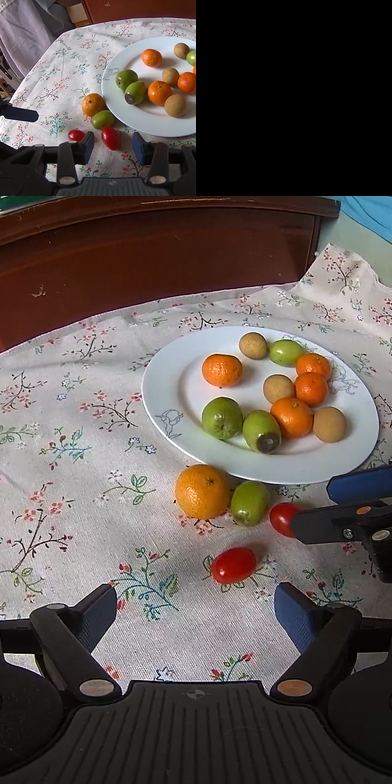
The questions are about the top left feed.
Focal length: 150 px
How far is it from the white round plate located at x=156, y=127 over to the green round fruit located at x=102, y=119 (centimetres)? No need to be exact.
That's roughly 7 centimetres.
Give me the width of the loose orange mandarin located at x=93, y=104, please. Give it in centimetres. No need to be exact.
Just about 4 centimetres.
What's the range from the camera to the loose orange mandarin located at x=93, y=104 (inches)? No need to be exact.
8 inches from the camera.
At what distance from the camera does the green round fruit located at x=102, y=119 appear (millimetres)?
I'd estimate 195 millimetres.
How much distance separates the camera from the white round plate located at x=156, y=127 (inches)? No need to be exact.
7 inches.
